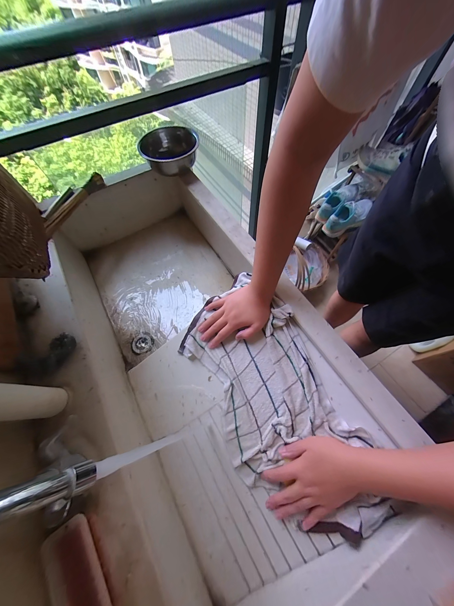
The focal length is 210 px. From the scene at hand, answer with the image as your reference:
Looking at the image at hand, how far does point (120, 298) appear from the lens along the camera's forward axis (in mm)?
719

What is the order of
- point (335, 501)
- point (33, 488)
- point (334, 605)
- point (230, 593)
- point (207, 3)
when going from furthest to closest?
point (207, 3) → point (230, 593) → point (335, 501) → point (334, 605) → point (33, 488)

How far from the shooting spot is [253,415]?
450mm

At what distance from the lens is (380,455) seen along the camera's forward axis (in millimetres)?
326

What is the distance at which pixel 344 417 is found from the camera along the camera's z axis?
39.9cm

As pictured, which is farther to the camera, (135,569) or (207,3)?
(207,3)

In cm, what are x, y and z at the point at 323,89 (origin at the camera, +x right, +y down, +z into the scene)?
(10.2, -22.5, 22.1)

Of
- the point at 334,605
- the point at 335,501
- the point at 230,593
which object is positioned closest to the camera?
the point at 334,605

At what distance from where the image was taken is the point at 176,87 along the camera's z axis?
620mm

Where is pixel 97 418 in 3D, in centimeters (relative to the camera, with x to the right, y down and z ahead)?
(-23.1, 20.7, 37.6)

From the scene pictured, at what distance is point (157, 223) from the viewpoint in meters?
0.858

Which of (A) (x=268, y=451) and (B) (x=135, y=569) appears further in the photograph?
(A) (x=268, y=451)

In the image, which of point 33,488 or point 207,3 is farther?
point 207,3

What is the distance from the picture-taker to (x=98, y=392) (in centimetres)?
40.0

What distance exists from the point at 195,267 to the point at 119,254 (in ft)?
1.038

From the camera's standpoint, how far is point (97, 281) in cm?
74.8

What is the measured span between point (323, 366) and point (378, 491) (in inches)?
7.70

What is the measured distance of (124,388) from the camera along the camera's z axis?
1.706ft

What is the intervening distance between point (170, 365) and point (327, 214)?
1.077 m

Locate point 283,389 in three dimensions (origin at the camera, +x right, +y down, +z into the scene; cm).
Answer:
(11.7, 18.0, 43.6)

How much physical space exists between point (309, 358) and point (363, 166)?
46.00 inches

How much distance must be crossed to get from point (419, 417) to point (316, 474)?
43.05 inches

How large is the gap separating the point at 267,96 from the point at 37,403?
1087 millimetres
